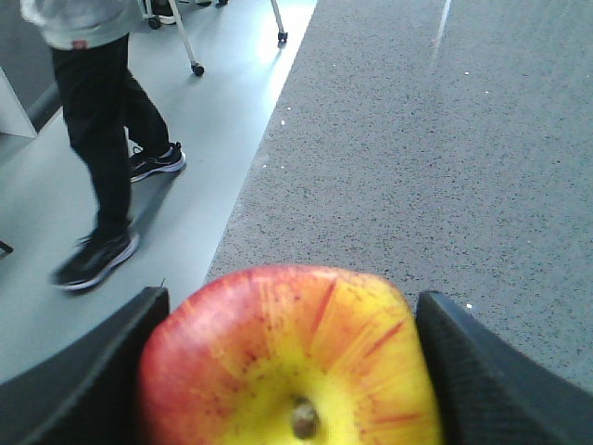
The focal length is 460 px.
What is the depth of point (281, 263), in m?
0.480
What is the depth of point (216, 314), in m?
0.095
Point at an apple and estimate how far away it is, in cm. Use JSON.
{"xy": [279, 354], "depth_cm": 9.1}
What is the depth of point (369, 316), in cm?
9.6
